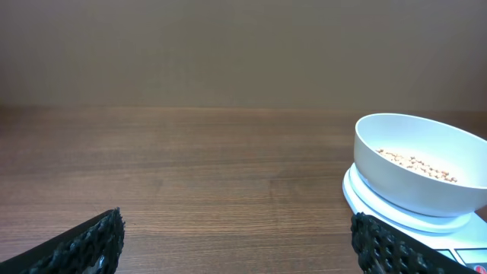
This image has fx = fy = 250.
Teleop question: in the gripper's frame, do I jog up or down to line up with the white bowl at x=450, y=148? down
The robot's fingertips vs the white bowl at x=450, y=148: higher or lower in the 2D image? lower
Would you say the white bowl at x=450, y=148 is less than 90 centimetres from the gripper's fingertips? yep
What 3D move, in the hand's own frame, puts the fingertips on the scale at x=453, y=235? right: 23.8 centimetres, down: 15.0 centimetres, forward: 13.0 centimetres
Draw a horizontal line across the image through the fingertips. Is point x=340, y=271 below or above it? below
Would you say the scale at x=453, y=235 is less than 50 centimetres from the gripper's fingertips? yep
